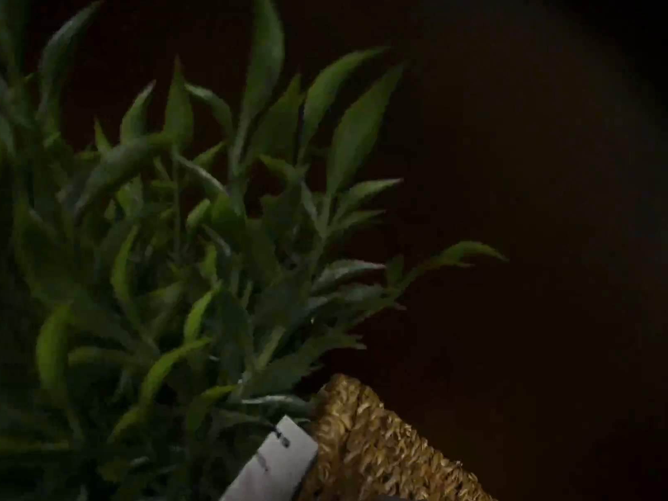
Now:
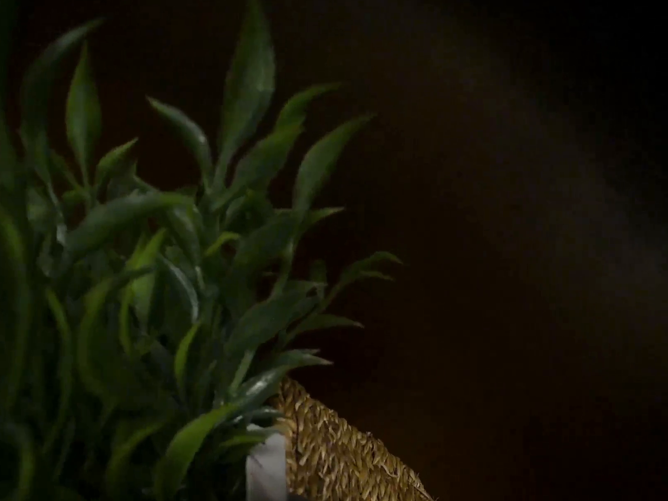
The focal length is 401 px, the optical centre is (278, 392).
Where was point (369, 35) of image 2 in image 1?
[512, 34]
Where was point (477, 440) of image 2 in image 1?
[575, 454]
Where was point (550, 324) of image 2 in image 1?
[663, 342]
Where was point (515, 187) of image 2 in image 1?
[645, 202]
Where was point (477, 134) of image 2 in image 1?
[614, 145]
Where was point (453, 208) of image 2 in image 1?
[584, 216]
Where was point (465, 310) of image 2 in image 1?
[584, 321]
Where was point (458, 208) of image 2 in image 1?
[589, 216]
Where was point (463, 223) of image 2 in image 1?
[592, 232]
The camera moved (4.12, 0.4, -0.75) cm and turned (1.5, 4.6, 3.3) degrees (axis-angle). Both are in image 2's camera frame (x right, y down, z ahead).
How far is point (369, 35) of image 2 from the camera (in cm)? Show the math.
Same point in image 1: (512, 34)
Lens distortion: too large to triangulate
Depth by eye ≈ 16.1 cm
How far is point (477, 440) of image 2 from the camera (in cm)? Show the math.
Same point in image 1: (575, 454)
Lens distortion: too large to triangulate
Depth by eye ≈ 26.0 cm
